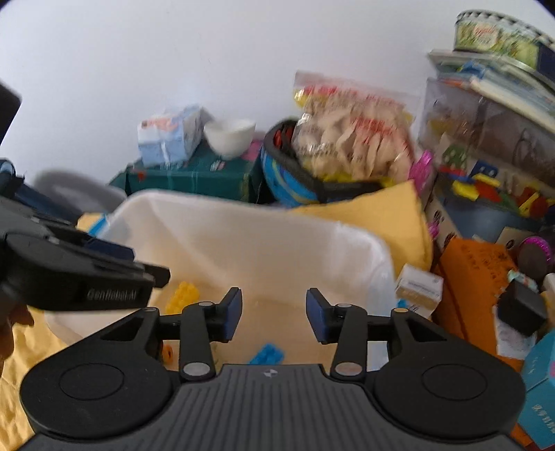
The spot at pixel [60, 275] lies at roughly 2.8 in from the camera.
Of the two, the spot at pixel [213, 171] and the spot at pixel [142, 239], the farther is the spot at pixel [213, 171].
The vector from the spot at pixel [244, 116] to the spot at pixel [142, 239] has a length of 15.8 in.
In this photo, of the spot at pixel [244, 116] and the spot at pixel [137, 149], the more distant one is the spot at pixel [137, 149].
